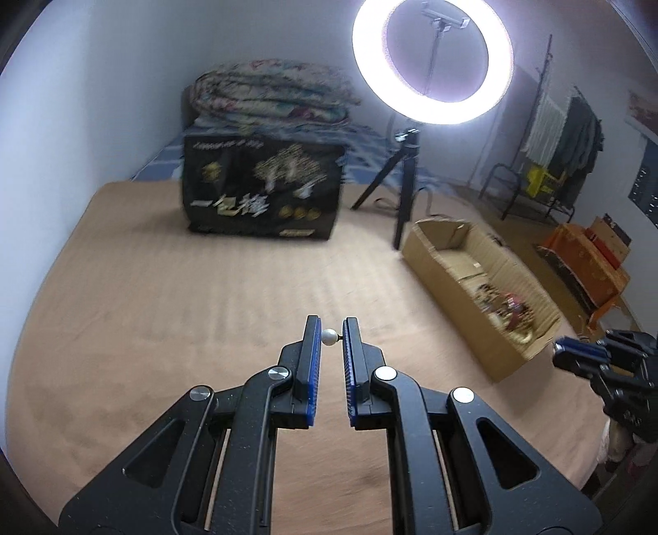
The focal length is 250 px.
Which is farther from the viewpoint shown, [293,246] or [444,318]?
[293,246]

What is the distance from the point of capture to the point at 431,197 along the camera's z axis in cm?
65.3

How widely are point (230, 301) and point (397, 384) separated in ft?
0.81

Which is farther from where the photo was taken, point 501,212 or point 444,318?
point 501,212

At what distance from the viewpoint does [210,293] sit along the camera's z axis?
0.28 m

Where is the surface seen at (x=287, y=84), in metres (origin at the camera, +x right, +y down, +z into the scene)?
(-0.175, -0.726, 0.855)

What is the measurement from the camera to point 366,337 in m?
0.28

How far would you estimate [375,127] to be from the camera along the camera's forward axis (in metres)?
1.56

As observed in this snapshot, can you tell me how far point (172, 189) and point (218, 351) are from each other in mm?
379

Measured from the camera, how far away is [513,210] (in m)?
1.85

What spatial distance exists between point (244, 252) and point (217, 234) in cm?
6.0

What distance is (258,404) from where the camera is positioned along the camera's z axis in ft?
0.21

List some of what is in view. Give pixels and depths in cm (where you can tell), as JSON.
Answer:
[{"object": "lit ring light", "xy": [432, 62]}, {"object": "orange box", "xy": [588, 268]}, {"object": "black printed box", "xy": [263, 189], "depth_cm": 34.3}, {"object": "tripod", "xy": [408, 180], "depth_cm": 39.9}, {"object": "white pearl stud earring", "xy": [328, 336]}, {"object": "tan sheet", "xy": [165, 309], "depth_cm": 24.4}]

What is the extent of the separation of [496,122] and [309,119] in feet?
5.88

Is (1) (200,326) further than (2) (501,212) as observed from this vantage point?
No

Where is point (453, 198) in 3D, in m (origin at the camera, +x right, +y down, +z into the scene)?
(0.385, -0.192, 0.706)

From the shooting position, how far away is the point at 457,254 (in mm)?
442

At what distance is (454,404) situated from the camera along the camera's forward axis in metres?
0.06
